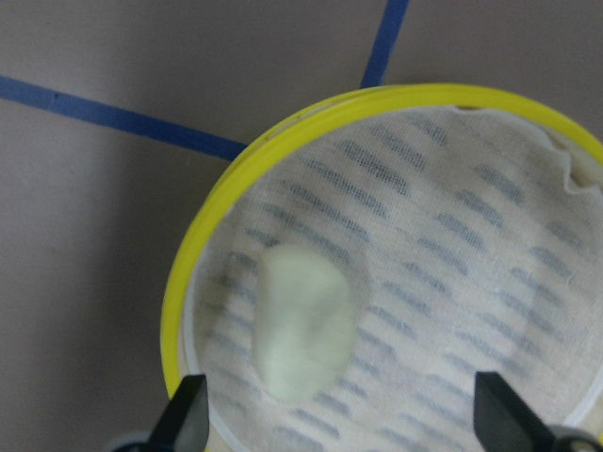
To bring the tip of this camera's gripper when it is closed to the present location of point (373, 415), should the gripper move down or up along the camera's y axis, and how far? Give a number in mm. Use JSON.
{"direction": "down", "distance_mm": 48}

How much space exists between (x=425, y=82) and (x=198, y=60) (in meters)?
0.111

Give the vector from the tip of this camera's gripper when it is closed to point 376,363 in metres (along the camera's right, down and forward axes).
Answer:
(0.026, 0.016, 0.075)

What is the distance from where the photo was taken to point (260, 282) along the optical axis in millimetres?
217

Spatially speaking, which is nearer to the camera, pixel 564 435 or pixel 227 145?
pixel 564 435

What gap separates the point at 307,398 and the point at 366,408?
0.034 metres

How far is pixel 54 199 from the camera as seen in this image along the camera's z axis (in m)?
0.216

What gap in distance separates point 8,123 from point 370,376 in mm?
221

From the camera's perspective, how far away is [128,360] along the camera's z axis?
0.795ft

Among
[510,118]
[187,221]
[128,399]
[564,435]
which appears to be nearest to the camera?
[564,435]

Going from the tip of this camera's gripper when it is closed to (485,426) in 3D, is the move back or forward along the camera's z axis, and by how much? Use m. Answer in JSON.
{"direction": "back", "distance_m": 0.023}

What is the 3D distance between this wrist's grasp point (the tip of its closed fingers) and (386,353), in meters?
0.081

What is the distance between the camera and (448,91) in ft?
0.589

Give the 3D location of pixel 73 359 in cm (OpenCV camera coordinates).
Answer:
(-12.8, 7.4, 23.9)

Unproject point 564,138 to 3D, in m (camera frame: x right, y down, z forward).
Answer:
(0.121, -0.041, 0.204)

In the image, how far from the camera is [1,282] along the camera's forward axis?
0.225 metres

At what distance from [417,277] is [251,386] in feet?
0.345

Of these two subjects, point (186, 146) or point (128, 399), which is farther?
point (128, 399)

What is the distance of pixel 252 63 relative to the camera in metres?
0.207

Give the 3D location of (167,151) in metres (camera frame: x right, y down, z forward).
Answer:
(-0.068, -0.037, 0.215)

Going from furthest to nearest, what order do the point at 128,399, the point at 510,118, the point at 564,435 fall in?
1. the point at 128,399
2. the point at 510,118
3. the point at 564,435

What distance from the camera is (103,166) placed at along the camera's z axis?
0.702 ft

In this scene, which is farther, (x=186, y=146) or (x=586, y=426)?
(x=586, y=426)

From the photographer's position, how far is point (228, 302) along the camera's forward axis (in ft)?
0.718

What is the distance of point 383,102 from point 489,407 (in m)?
0.113

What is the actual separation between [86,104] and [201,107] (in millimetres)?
53

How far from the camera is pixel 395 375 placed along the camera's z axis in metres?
0.238
